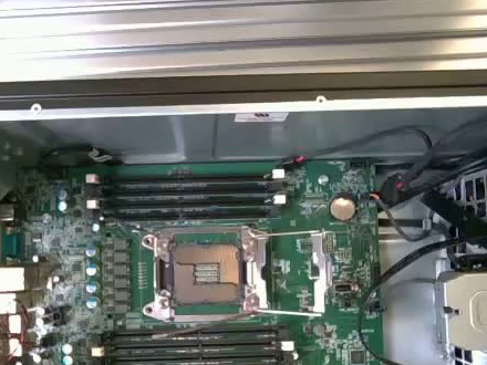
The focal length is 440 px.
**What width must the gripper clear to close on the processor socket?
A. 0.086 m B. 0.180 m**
A.

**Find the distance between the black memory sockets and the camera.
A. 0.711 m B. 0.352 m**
B.

